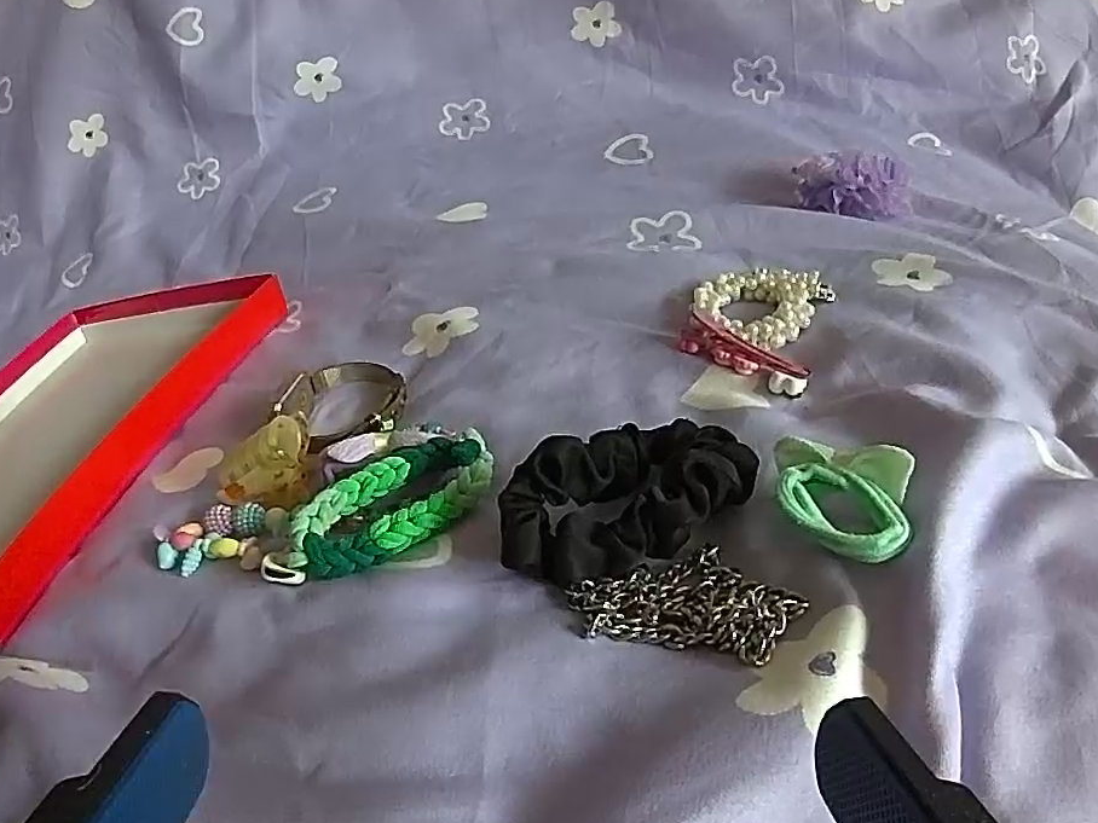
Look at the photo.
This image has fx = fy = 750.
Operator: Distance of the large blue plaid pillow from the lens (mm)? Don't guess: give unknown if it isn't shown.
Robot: unknown
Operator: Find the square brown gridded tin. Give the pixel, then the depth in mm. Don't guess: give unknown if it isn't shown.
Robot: unknown
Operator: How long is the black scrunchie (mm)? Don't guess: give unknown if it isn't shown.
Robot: I'd guess 83 millimetres.
